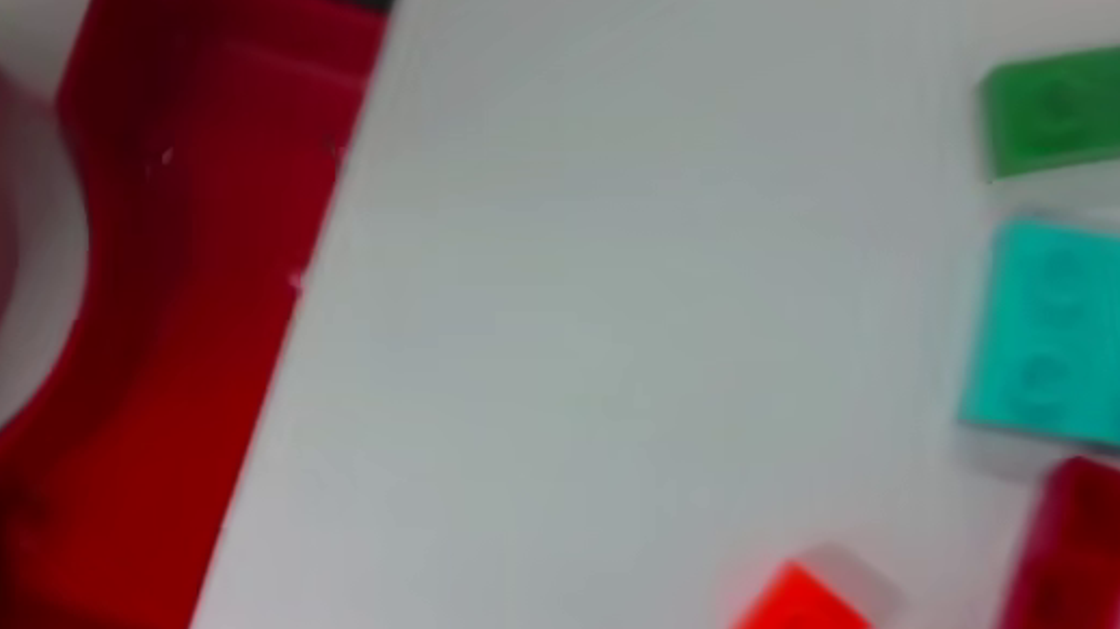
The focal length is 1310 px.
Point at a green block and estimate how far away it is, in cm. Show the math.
Position in the image: (1103, 104)
Edge pixels: (1084, 53), (1101, 158)
Size in pixels = √((1101 - 1084)² + (158 - 53)²) = 106 px
Physical size ≈ 1.6 cm
Distance = focal length × physical size / size in pixels = 1310 × 1.6 / 106 = 19.8 cm
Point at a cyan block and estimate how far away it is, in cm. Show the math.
Position in the image: (1092, 312)
Edge pixels: (1067, 438), (1107, 235)
Size in pixels = √((1107 - 1067)² + (438 - 235)²) = 207 px
Physical size ≈ 3.2 cm
Distance = focal length × physical size / size in pixels = 1310 × 3.2 / 207 = 20.3 cm
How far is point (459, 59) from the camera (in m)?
0.213
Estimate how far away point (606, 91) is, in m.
0.212
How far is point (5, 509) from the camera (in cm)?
68.7
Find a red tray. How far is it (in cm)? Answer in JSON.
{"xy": [55, 554], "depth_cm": 68.8}
